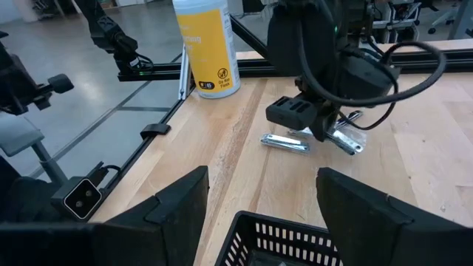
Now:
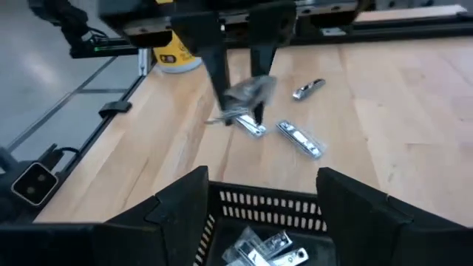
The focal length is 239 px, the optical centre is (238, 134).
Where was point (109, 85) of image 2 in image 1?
[147, 103]
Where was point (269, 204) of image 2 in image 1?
[305, 241]
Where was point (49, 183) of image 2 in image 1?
[94, 199]
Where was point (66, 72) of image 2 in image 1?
[109, 90]
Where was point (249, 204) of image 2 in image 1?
[284, 238]
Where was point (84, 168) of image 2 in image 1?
[125, 185]
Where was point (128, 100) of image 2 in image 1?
[167, 123]
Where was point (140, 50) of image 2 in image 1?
[181, 76]
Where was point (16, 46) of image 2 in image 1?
[71, 66]
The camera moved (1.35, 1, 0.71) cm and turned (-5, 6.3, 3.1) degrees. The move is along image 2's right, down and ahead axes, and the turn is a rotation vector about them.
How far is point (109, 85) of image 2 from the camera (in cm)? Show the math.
Match in image 1: (147, 103)
Lens distortion: small
With the camera's turn undone = (147, 103) rotated by (5, -6.3, -3.1) degrees = (112, 85)
Disparity in x = 112 − 109 = 3 px, too small to triangulate
Estimated depth ≈ 211.6 cm
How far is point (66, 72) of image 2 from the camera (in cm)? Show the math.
Match in image 1: (109, 90)
Lens distortion: small
With the camera's turn undone = (109, 90) rotated by (5, -6.3, -3.1) degrees = (67, 73)
Disparity in x = 67 − 66 = 1 px, too small to triangulate
Estimated depth ≈ 240.5 cm
